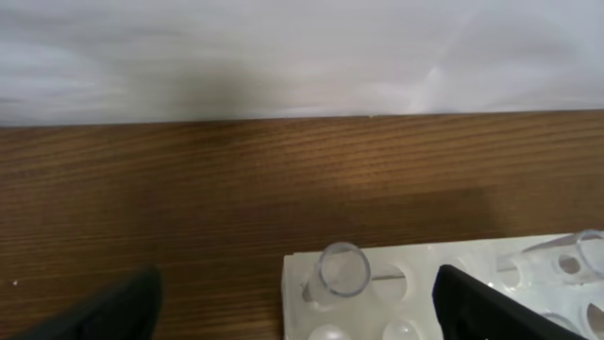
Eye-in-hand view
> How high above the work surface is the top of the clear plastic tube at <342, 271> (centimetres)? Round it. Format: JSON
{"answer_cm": 9}
